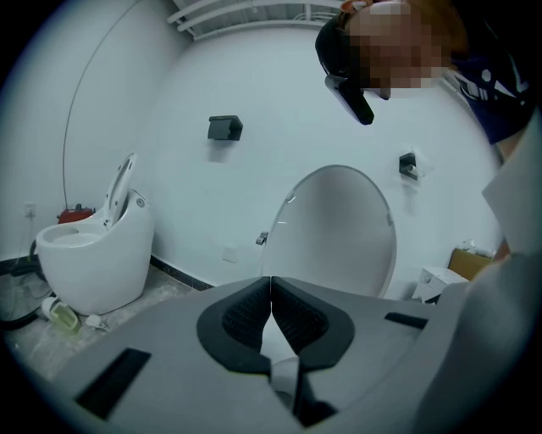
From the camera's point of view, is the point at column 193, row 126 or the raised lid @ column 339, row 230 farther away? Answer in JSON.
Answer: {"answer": "point at column 193, row 126"}
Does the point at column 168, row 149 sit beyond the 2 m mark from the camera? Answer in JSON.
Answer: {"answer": false}
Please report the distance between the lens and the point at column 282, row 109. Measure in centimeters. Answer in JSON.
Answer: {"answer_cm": 64.8}
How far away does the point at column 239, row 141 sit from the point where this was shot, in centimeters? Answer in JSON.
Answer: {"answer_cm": 69.6}
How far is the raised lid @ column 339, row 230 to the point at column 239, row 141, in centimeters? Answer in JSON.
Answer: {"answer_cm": 71.8}
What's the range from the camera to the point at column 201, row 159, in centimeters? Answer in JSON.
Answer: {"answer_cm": 74.0}
